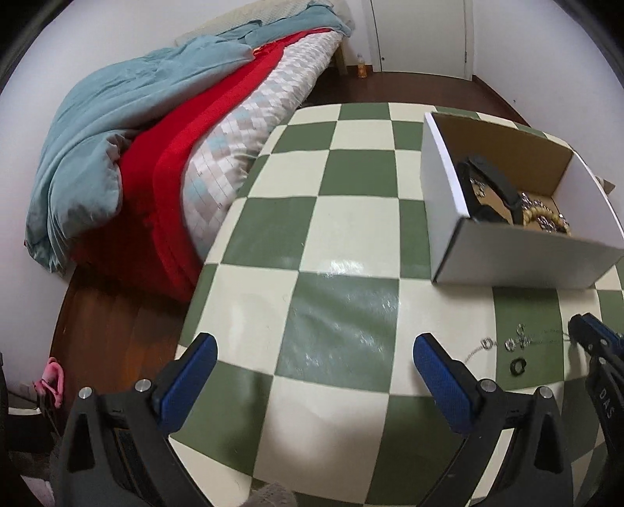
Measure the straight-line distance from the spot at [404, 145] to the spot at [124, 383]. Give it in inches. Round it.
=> 43 in
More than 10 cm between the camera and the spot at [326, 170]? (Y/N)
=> Y
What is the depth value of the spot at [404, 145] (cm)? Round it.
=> 24 cm
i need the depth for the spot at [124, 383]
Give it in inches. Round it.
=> 24 in
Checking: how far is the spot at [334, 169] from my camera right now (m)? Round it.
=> 0.24 m
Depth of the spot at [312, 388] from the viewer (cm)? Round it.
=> 14 cm
